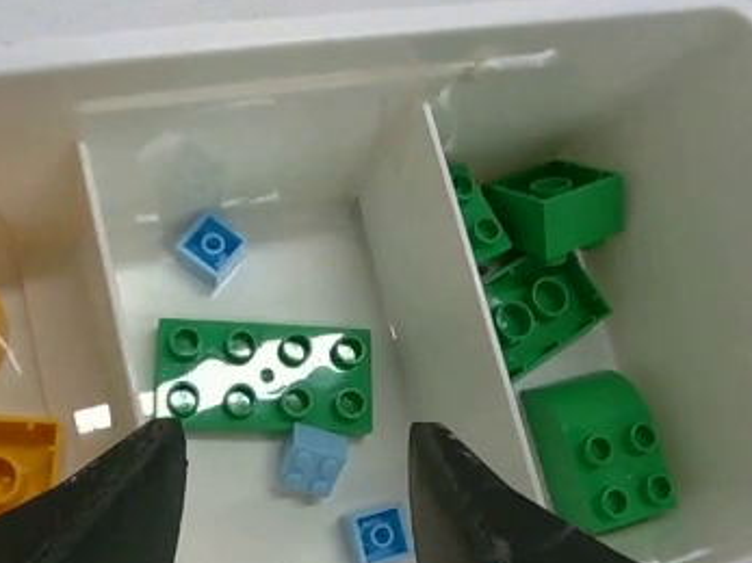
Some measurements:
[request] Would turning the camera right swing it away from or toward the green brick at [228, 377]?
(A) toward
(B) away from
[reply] (B) away from
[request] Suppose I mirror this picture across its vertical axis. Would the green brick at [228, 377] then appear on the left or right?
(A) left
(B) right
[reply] (B) right
